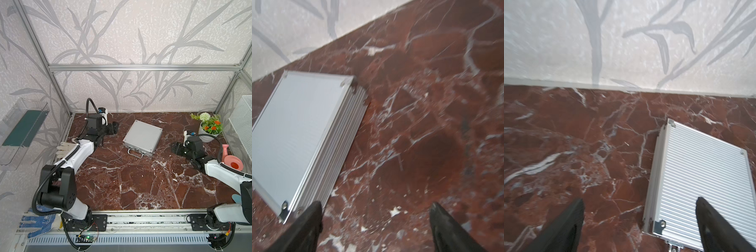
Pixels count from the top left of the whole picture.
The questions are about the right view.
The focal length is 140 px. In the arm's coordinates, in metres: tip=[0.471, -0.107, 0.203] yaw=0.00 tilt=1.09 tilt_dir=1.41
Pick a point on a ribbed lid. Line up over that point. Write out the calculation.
Ribbed lid: pixel (704, 170)
Going straight down, the gripper lands at: (606, 219)
Gap right in the image ≈ 0.172 m
Gap up in the image ≈ 0.075 m
Image right, in the arm's axes = (cos(yaw), sin(yaw)) = (cos(0.00), sin(0.00)) = (1.000, 0.000)
Image up, in the arm's axes = (-sin(yaw), cos(yaw)) = (0.000, 1.000)
Move = gap right · image right + gap up · image up = 0.172 · (1.000, 0.000) + 0.075 · (0.000, 1.000) = (0.172, 0.075) m
Goal = tip + move = (0.471, -0.107) + (0.172, 0.075) = (0.643, -0.032) m
Length of the move = √(0.172² + 0.075²) = 0.188 m
Lined up before the move (within 0.02 m)? 0.188 ≥ 0.02, so no
